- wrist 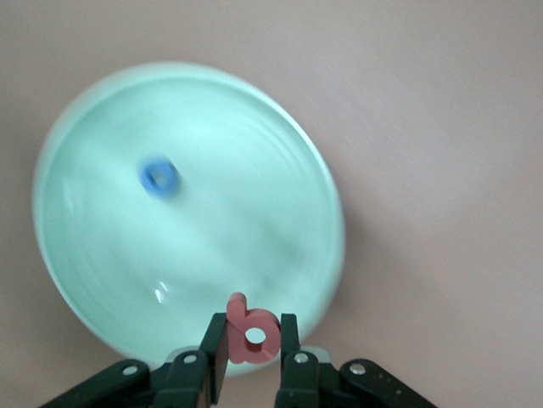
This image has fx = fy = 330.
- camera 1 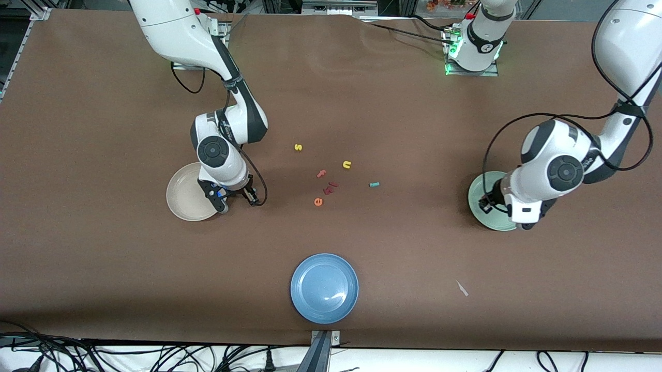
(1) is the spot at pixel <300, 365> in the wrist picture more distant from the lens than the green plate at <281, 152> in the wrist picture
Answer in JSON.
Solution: {"estimate": false}
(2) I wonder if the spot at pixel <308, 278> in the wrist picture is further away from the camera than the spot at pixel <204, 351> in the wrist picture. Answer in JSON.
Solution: {"estimate": true}
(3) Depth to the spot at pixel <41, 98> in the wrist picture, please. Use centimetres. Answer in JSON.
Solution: {"estimate_cm": 22.7}
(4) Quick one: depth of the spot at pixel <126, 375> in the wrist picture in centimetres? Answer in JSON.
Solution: {"estimate_cm": 10.5}
